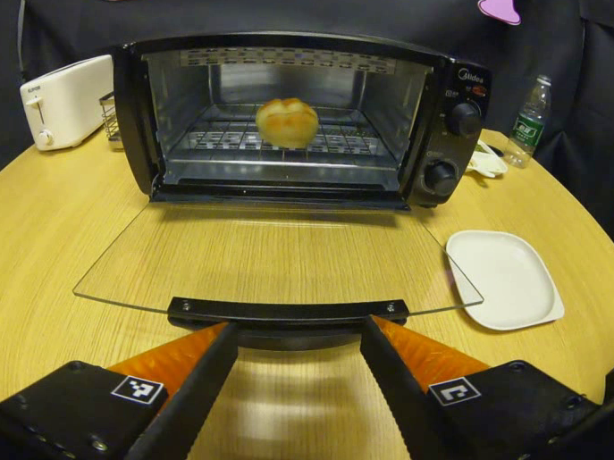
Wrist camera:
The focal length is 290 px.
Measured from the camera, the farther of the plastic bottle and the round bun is the plastic bottle.
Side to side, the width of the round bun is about six centimetres.
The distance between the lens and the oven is twenty-seven centimetres.
